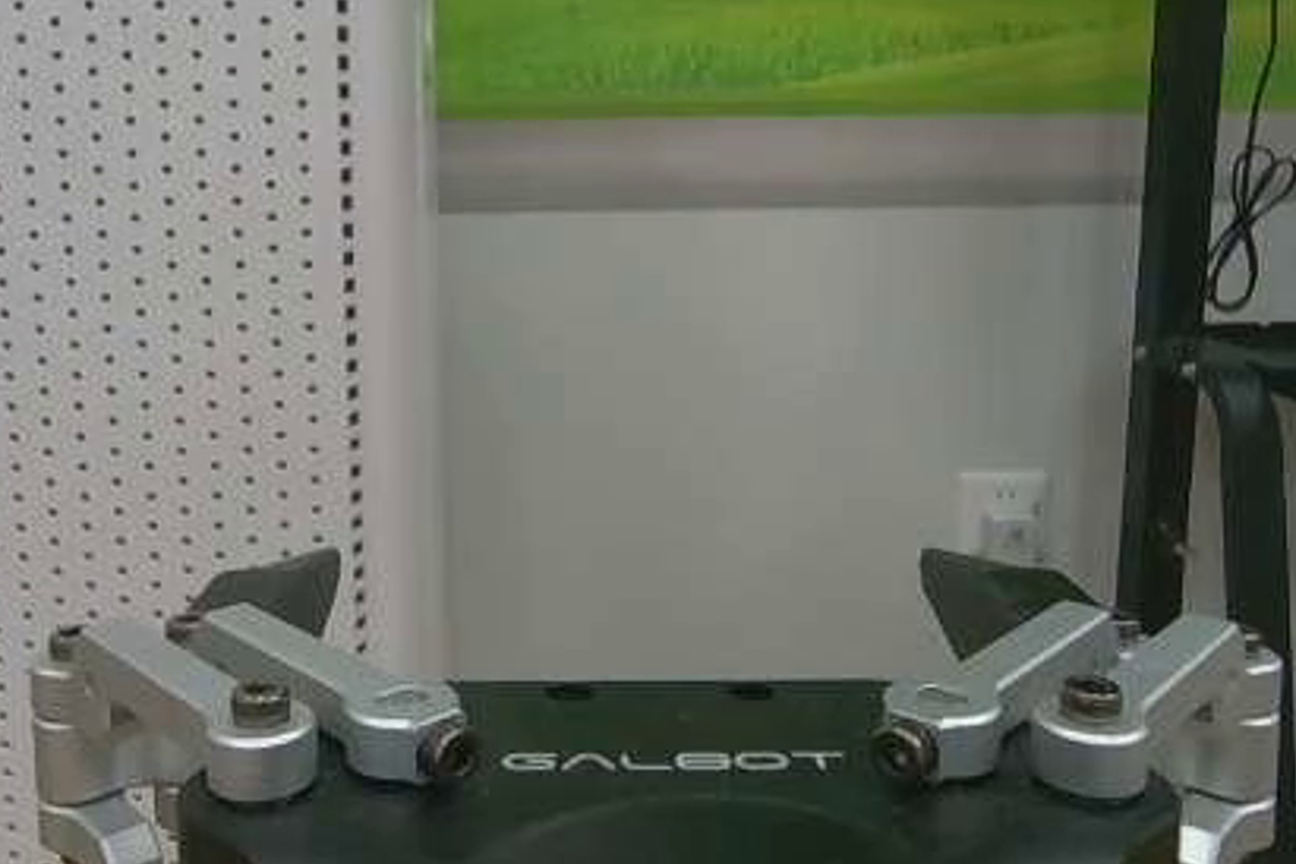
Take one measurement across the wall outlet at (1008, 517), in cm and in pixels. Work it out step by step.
True span: about 7.9 cm
Edges: (960, 517), (1045, 517)
Span in the image = 1045 - 960 = 85 px
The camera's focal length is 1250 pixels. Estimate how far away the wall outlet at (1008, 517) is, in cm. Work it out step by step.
Depth = focal length * true span / span in the image = 1250 * 7.9 / 85 = 116.2 cm
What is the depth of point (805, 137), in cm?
112.8
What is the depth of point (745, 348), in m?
1.157
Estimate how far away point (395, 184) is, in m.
0.624
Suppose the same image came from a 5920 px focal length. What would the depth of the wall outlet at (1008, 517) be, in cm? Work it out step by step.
Depth = focal length * true span / span in the image = 5920 * 7.9 / 85 = 550.2 cm
